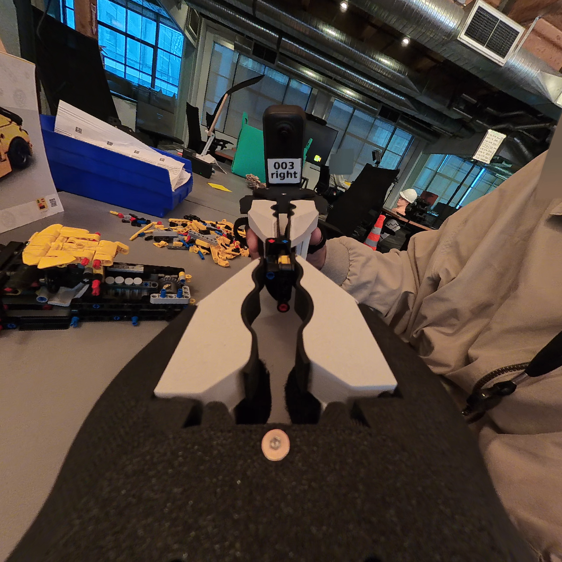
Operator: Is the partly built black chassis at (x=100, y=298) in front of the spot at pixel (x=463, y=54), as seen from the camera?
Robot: Yes
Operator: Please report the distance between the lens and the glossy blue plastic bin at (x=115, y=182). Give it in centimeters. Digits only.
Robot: 45.2
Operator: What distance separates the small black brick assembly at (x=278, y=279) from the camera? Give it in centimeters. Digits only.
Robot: 12.5
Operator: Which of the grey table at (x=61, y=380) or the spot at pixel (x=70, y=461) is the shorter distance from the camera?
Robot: spot at pixel (x=70, y=461)
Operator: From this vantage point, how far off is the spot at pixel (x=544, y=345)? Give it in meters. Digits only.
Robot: 0.239
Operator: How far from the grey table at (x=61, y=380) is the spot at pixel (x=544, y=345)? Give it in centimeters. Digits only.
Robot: 44.0
